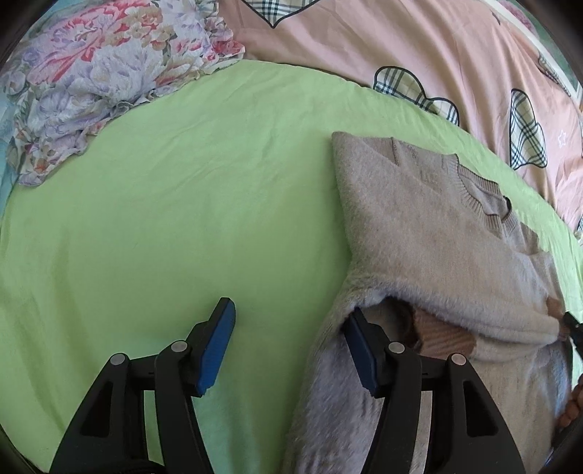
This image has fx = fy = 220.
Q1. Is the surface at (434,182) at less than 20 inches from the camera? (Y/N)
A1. Y

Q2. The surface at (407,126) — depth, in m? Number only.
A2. 0.296

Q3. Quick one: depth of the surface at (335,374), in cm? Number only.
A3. 10.5

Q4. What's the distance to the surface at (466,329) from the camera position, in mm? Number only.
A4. 113

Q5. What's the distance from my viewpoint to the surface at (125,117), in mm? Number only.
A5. 228

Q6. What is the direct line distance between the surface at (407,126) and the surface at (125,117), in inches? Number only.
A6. 17.5

